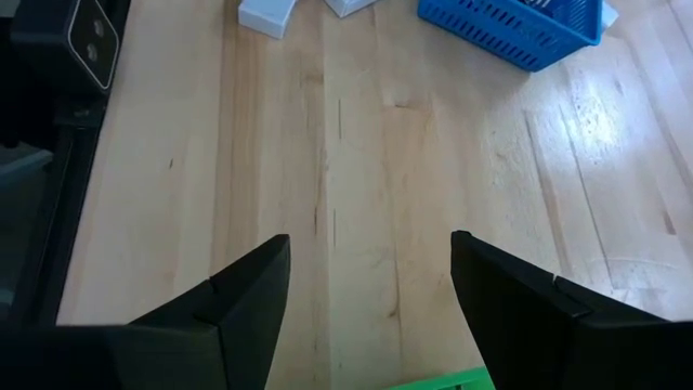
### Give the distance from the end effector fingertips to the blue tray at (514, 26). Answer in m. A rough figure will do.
Approx. 0.27 m.

